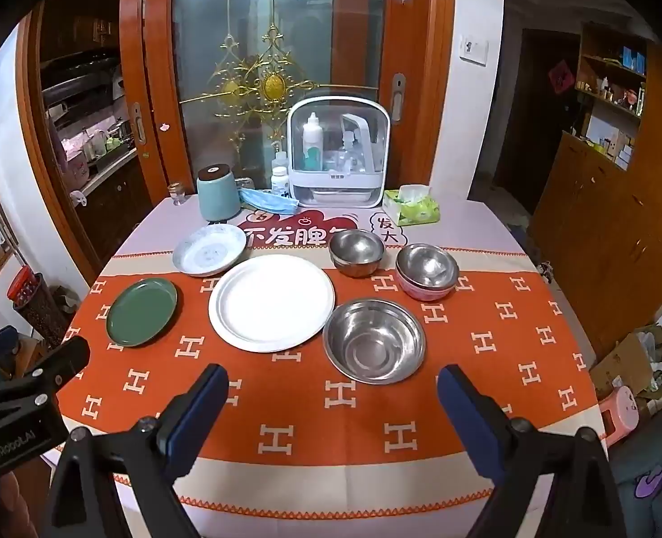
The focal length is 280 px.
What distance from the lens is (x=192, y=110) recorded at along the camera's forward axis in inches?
26.61

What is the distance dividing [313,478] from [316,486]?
0.011m

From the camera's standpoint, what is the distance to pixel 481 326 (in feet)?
1.494

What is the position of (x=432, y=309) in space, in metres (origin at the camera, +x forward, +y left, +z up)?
(0.485, -0.189, -0.073)

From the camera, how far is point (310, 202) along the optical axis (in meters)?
0.742

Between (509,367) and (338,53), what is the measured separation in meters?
0.862

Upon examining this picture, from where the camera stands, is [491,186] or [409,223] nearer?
[409,223]

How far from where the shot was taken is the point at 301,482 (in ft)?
0.875

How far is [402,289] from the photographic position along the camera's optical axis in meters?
0.522

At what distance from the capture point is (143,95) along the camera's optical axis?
1.981ft

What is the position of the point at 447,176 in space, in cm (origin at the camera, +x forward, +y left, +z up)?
(80.6, -37.9, 30.7)

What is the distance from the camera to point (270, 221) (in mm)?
695

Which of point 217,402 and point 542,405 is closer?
point 217,402

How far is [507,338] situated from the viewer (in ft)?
1.419

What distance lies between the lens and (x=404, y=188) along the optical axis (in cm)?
66.8

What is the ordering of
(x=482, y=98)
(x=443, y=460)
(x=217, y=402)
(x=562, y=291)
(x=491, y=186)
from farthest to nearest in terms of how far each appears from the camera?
(x=491, y=186) > (x=562, y=291) > (x=482, y=98) > (x=443, y=460) > (x=217, y=402)

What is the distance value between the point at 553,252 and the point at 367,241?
1985 millimetres

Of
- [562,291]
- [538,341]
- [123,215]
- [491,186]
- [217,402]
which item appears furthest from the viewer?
[491,186]

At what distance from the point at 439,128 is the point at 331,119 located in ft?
1.079

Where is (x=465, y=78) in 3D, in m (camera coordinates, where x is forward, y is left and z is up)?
(0.579, -0.382, 0.559)

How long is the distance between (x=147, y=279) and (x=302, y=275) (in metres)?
0.347

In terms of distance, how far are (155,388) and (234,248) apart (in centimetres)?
34.6
